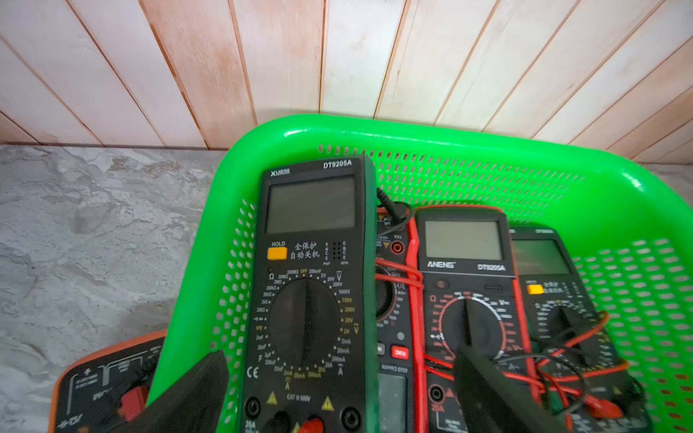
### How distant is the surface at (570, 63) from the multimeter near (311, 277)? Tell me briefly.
Looks like 0.319m.

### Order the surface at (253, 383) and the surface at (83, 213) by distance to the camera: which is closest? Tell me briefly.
The surface at (253, 383) is closer.

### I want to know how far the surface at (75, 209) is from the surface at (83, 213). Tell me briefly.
That's roughly 0.008m.

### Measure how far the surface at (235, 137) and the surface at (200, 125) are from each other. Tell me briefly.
approx 0.037m

